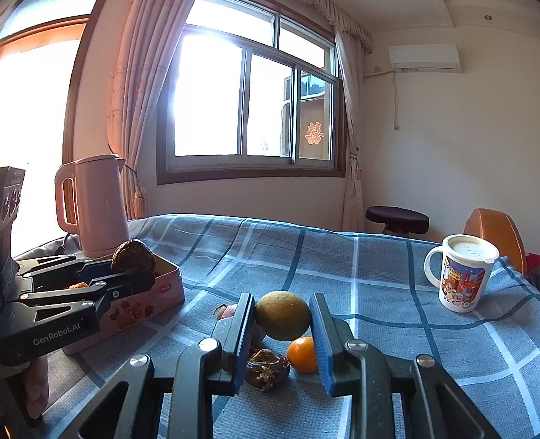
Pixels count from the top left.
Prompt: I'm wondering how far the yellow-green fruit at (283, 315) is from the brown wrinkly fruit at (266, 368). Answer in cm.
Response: approx 9.6 centimetres

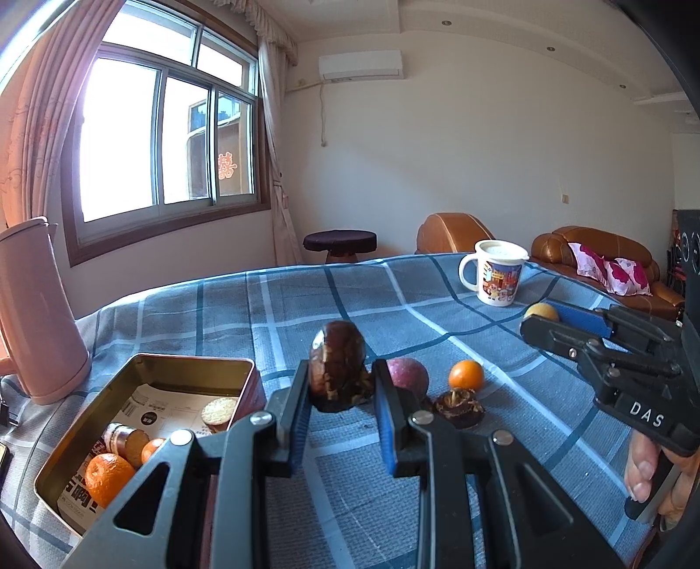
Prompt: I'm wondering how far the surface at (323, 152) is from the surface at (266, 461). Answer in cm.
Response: approx 265.0 centimetres

